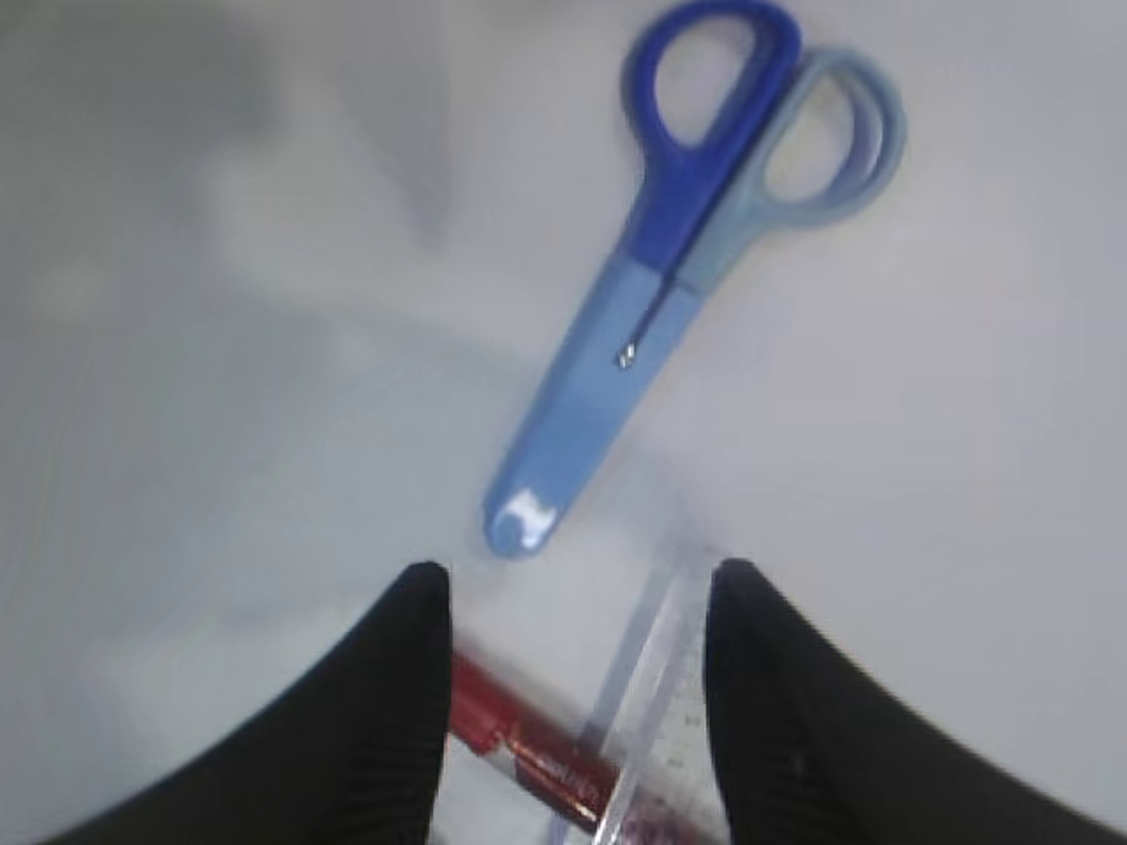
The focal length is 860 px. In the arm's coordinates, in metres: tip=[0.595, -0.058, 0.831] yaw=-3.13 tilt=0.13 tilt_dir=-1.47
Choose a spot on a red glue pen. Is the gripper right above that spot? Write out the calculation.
Red glue pen: pixel (530, 749)
Spot straight below the gripper: (580, 473)
Offset right in the picture ~ -0.011 m
Offset up in the picture ~ -0.059 m
Picture right, in the arm's axes = (cos(yaw), sin(yaw)) = (cos(-3.13), sin(-3.13)) = (-1.000, -0.012)
Picture up, in the arm's axes = (-sin(yaw), cos(yaw)) = (0.012, -1.000)
Move = offset right * picture right + offset up * picture up = -0.011 * (-1.000, -0.012) + (-0.059) * (0.012, -1.000) = (0.010, 0.059) m
New position = tip + move = (0.595, -0.058) + (0.010, 0.059) = (0.605, 0.001) m
Distance to move = sqrt(0.010**2 + 0.059**2) = 0.060 m
Lined up (within 0.02 m)? 0.060 >= 0.02, so no
